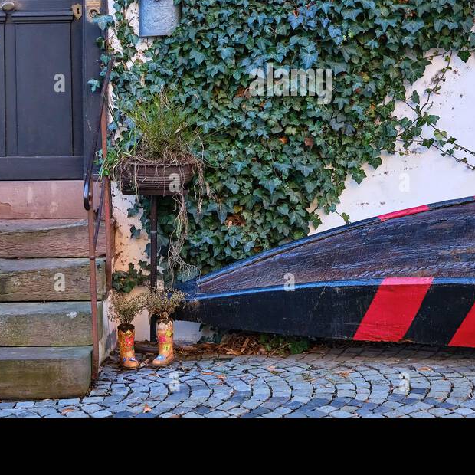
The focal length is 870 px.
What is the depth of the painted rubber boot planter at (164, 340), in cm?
480.1
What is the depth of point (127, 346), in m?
4.74
